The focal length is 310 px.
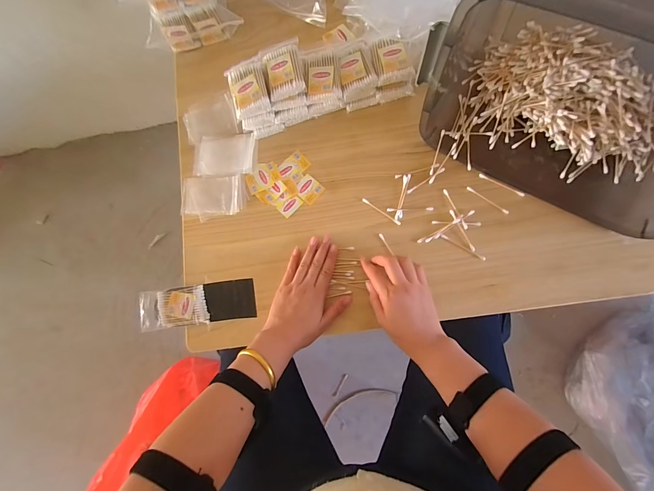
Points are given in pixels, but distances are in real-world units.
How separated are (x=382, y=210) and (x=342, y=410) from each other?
667 millimetres

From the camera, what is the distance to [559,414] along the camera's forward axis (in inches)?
32.69

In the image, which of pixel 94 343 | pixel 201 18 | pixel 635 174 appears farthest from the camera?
pixel 94 343

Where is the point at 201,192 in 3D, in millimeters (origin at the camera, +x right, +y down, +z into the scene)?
(-217, -91, 540)

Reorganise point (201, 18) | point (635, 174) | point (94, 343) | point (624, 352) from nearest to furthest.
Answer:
1. point (635, 174)
2. point (201, 18)
3. point (624, 352)
4. point (94, 343)

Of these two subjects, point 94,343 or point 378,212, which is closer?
point 378,212

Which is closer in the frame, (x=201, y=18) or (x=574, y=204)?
(x=574, y=204)

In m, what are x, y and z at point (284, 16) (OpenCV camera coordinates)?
(-0.079, -0.427, 0.584)

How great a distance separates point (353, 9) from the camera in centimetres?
47.7

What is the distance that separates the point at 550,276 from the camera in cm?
44.5

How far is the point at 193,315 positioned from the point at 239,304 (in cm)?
7.4

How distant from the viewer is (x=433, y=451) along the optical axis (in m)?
0.396

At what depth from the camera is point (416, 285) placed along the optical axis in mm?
425

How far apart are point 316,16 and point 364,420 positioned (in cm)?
97.4

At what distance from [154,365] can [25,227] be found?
2.071 ft

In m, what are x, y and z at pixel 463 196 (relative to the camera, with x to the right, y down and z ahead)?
(0.212, -0.076, 0.485)

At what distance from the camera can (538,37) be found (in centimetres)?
44.1

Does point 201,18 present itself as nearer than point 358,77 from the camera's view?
No

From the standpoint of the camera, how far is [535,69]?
1.420ft

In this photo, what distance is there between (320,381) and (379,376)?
0.172 metres

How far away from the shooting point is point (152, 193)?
113.0cm

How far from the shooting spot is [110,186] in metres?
1.093

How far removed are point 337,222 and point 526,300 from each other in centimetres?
29.5
